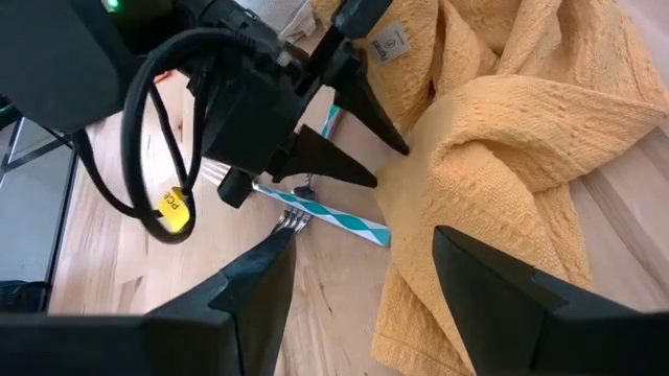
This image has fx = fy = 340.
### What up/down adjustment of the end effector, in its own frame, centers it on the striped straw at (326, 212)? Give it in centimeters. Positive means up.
-6.5

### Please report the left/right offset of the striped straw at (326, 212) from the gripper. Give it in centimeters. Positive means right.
-1.7

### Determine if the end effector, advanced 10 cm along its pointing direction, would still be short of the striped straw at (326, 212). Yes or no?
yes

